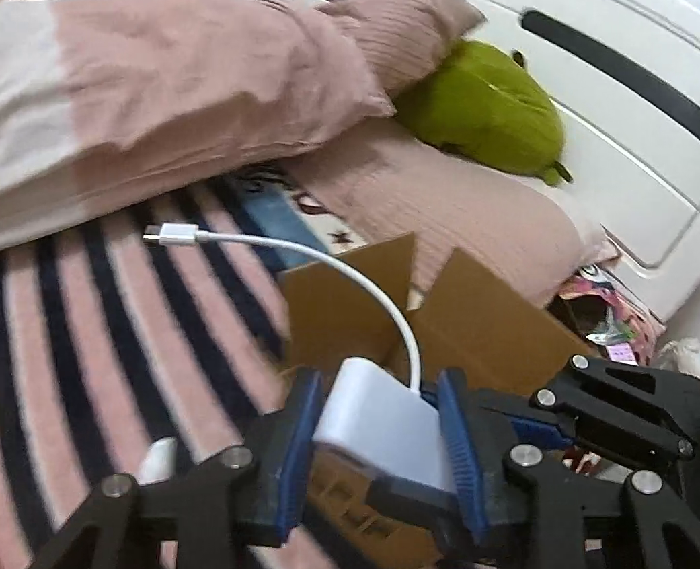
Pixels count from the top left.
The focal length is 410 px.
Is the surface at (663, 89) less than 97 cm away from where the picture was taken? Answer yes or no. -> yes
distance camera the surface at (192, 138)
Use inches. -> 17.8 in or so.
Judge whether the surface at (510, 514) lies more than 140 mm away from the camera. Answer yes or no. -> no
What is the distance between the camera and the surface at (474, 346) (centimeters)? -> Looks like 31.7 cm.
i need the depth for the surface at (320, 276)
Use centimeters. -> Roughly 24.9 cm.
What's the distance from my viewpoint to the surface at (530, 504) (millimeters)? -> Its depth is about 66 mm.
